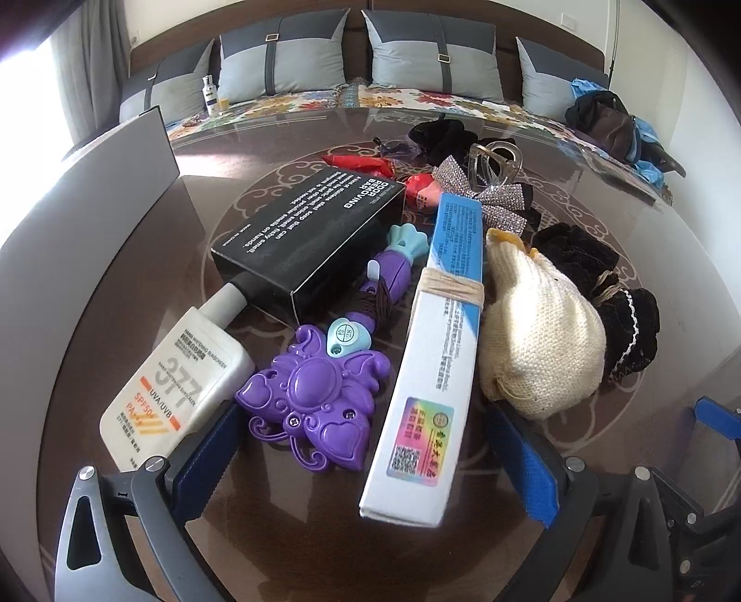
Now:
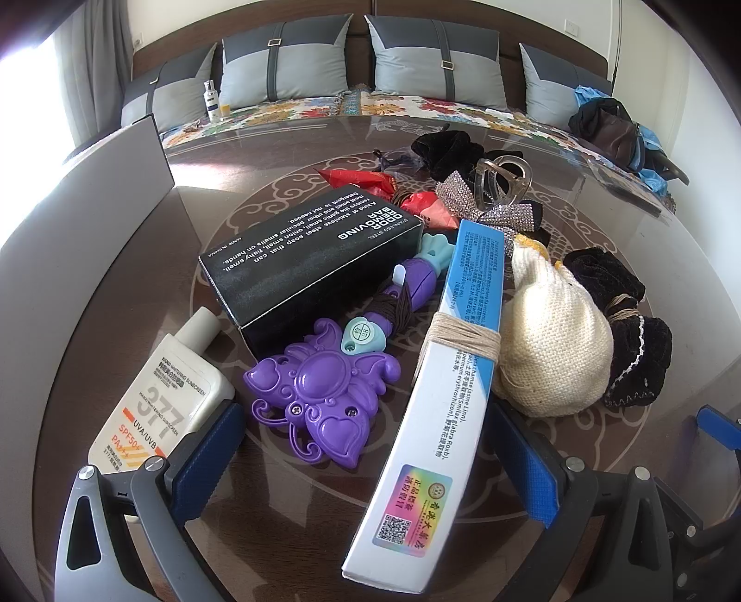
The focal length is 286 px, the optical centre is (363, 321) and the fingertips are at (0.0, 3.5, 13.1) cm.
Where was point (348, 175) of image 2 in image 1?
[349, 160]
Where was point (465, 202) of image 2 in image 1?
[459, 184]
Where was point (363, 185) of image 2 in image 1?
[364, 169]
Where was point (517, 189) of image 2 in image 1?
[508, 171]
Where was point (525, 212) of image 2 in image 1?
[516, 192]
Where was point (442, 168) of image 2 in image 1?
[437, 154]
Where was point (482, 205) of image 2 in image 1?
[476, 188]
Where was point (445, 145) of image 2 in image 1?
[440, 132]
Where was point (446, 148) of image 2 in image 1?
[441, 134]
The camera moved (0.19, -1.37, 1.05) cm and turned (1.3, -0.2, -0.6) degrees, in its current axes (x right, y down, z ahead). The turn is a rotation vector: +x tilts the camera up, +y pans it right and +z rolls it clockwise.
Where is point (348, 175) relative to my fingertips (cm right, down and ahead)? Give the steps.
Same point in image 1: (349, 160)
Lens distortion: too large to triangulate
Depth by eye: about 18.4 cm
Right of the camera: about -1.1 cm
Down from the camera: about -10.3 cm
Offset = (right, down, depth) - fingertips = (-1.1, -10.3, 18.4) - (0.0, 3.5, 13.1) = (-1.1, -13.8, 5.3) cm
Is that point where the fingertips would close? no
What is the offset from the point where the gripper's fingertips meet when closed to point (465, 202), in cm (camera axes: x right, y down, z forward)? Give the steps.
Same point in image 1: (459, 184)
Lens distortion: too large to triangulate
Depth by eye: about 17.2 cm
Right of the camera: about 6.9 cm
Down from the camera: about -8.0 cm
Offset = (right, down, depth) - fingertips = (6.9, -8.0, 17.2) - (0.0, 3.5, 13.1) = (6.9, -11.5, 4.1) cm
Is that point where the fingertips would close? no
